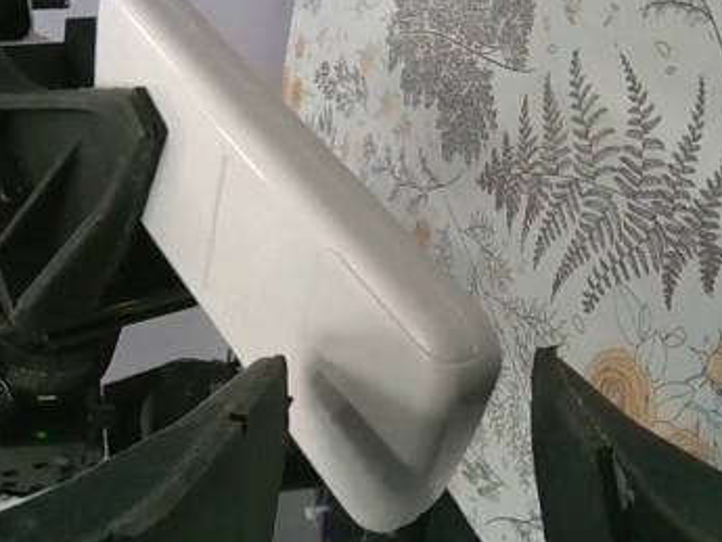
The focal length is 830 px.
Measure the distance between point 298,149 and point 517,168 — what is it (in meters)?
0.23

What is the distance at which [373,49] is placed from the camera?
51.4 centimetres

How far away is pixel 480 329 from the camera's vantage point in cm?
12.9

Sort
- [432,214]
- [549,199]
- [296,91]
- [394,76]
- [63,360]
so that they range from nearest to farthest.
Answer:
[63,360] < [549,199] < [432,214] < [394,76] < [296,91]

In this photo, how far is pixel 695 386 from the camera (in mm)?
265

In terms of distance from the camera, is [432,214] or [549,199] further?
[432,214]

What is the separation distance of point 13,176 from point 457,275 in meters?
0.23

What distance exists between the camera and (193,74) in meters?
0.17

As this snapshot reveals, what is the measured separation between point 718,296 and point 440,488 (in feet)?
0.50

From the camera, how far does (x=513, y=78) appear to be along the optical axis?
36.8 centimetres

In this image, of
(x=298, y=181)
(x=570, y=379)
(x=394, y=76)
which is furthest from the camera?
(x=394, y=76)

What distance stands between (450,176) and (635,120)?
139 millimetres

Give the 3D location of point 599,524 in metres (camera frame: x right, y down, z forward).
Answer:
(0.027, 0.029, 0.092)

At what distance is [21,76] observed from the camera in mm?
241

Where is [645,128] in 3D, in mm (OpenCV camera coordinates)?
(102, -51, 288)

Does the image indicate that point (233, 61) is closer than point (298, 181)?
No

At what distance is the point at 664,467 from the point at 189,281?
12.5 cm

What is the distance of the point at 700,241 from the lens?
26.4 cm

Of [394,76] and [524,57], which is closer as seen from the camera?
[524,57]

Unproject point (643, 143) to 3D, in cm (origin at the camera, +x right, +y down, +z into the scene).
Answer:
(10.2, -4.6, 28.9)

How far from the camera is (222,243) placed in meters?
0.17

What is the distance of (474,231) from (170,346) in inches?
18.86

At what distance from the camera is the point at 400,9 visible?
47.6 centimetres
